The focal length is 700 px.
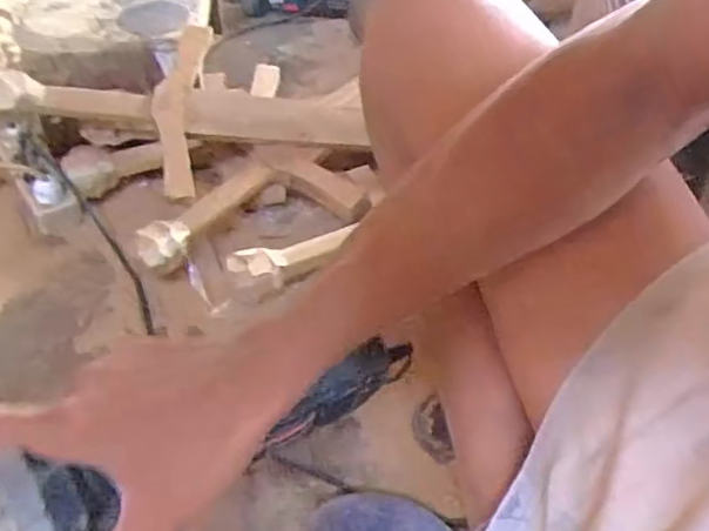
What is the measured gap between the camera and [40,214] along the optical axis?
87.7 centimetres

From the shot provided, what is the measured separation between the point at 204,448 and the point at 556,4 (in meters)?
0.937

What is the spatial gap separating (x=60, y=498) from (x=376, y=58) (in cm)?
30.9

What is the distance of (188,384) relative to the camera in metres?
0.346

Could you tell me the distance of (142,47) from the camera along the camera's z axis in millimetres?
886

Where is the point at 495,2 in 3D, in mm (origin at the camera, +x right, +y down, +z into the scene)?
(90, -167, 449)

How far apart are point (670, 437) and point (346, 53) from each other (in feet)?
3.434

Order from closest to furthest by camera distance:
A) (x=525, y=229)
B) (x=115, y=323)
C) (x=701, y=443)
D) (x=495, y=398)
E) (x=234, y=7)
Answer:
(x=701, y=443) < (x=525, y=229) < (x=495, y=398) < (x=115, y=323) < (x=234, y=7)

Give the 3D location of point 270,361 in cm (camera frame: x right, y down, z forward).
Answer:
(-4.1, 4.7, 34.7)

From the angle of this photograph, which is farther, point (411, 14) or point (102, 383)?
point (411, 14)

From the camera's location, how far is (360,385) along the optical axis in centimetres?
43.0

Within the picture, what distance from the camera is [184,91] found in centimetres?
82.2

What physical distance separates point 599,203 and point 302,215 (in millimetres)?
568

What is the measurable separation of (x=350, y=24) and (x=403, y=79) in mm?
934

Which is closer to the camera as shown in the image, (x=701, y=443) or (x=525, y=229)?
(x=701, y=443)

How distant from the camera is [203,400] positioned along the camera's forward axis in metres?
0.343

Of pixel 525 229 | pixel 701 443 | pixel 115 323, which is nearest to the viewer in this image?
pixel 701 443

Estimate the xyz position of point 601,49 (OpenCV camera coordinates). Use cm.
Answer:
(11.9, -10.4, 34.0)

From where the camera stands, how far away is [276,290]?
29.49 inches

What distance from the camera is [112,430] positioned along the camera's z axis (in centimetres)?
33.5

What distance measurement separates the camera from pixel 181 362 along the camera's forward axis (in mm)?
356

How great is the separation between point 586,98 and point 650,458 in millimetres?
177

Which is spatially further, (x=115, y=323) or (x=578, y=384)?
(x=115, y=323)
